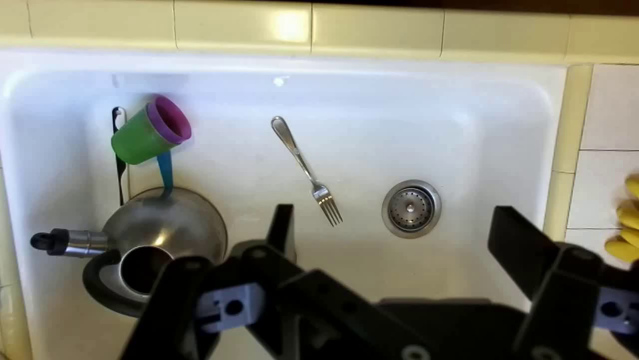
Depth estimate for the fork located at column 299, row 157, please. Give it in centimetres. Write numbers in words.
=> Sixty-four centimetres.
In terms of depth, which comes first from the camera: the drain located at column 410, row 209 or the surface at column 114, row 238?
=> The surface at column 114, row 238.
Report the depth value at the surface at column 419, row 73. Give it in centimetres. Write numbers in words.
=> Forty-eight centimetres.
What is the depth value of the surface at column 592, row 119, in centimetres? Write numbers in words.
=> Fifty-two centimetres.
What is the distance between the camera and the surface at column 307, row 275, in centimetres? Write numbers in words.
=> Ten centimetres.
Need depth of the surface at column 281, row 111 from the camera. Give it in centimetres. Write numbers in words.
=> Sixty-two centimetres.
